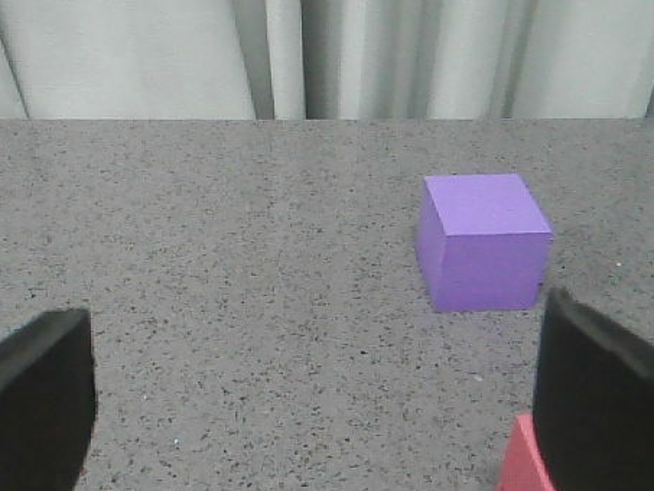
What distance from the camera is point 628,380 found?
8.5 cm

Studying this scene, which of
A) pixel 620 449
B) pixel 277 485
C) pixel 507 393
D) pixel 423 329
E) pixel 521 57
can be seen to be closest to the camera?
pixel 620 449

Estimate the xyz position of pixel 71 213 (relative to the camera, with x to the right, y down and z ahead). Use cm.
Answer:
(-18.3, -2.3, 50.3)

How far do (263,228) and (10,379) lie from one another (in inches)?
16.30

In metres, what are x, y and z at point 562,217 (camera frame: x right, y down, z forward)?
(0.169, -0.021, 0.513)

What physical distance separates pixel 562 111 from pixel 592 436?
0.595m

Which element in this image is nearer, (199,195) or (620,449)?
(620,449)

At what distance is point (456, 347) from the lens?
41.1cm

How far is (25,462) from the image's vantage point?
3.33 inches

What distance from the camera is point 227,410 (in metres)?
0.376

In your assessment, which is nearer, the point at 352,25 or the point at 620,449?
the point at 620,449

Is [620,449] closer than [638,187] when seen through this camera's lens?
Yes

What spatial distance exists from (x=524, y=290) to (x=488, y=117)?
25.9 centimetres

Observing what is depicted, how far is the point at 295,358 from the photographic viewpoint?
1.322ft

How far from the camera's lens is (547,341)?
104mm

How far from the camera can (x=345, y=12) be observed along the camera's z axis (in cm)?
58.4

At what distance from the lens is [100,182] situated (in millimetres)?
532

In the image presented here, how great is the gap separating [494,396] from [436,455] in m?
0.050

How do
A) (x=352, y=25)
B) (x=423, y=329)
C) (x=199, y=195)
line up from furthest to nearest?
(x=352, y=25) > (x=199, y=195) > (x=423, y=329)

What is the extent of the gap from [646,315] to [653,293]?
0.023m

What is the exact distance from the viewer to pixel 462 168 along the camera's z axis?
56.1cm

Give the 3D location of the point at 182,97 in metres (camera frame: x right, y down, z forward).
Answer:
(-0.125, -0.128, 0.602)

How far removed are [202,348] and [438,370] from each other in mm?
132
